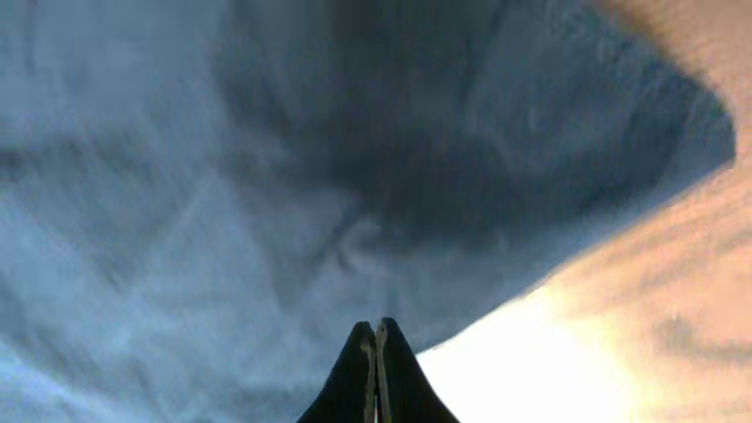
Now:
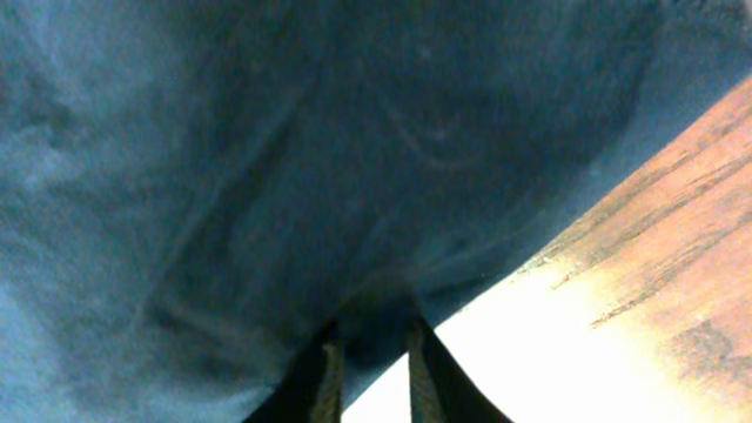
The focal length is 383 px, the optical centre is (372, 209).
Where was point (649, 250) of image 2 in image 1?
[651, 262]
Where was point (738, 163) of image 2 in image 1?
[722, 213]
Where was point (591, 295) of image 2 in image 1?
[605, 287]
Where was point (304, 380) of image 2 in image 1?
on the gripper
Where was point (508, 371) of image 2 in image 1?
[536, 331]
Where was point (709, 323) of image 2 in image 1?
[681, 318]
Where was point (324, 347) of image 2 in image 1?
on the gripper
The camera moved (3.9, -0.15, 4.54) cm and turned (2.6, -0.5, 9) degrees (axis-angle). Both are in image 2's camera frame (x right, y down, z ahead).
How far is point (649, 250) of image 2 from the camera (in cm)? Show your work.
Match in image 1: (651, 262)
Lens distortion: small
Corrected for the turn = (651, 262) rotated by (-2.6, 0.5, -9) degrees = (664, 235)
Disparity in x = 664 - 649 = 15 px
Pixels from centre = 664 - 372 = 292 px
Depth = (focal length * move right - pixels from centre * move ahead) / disparity = (383 * 3.9 - 292 * 4.54) / 15 = (1493.7 - 1325.68) / 15 = 168.02 / 15 = 11.2 cm
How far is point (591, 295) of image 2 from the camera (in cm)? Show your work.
Match in image 1: (605, 287)
Lens distortion: small
Corrected for the turn = (605, 287) rotated by (-2.6, 0.5, -9) degrees = (622, 267)
Disparity in x = 622 - 591 = 31 px
Pixels from centre = 622 - 372 = 250 px
Depth = (focal length * move right - pixels from centre * move ahead) / disparity = (383 * 3.9 - 250 * 4.54) / 31 = (1493.7 - 1135) / 31 = 358.7 / 31 = 11.6 cm
